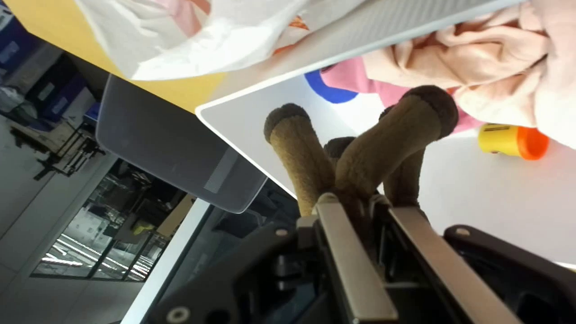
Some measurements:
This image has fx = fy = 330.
Tell me which of point <306, 140> and the peach shirt at pixel <495, 58> sits nearer to the lens. Tell me briefly. If something is missing from the image, reply "not visible".
=> Point <306, 140> is in front.
